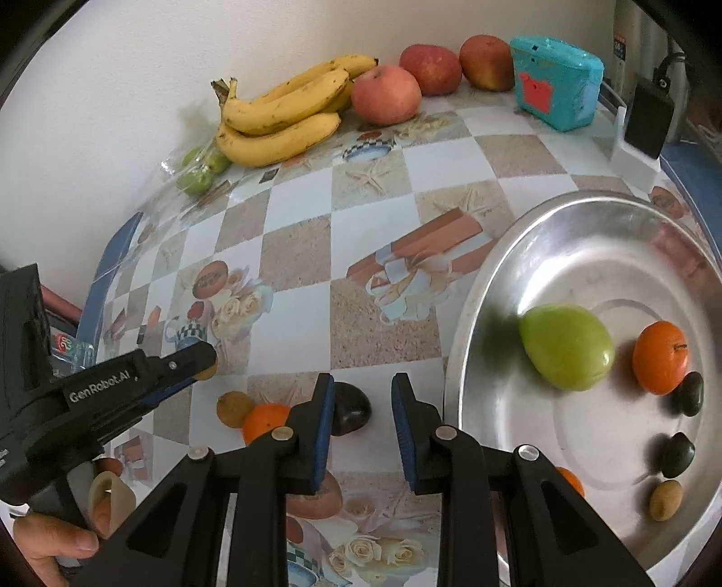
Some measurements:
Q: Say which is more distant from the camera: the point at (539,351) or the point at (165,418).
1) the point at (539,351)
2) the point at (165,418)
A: 2
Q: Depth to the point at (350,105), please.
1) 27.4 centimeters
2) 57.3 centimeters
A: 1
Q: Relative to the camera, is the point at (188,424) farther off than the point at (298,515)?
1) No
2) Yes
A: 2
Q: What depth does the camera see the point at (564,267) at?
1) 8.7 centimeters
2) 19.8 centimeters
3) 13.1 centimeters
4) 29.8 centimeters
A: 3
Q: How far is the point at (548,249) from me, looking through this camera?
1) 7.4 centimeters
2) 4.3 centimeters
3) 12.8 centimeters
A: 3
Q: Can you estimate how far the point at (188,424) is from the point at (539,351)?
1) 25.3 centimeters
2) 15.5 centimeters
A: 1
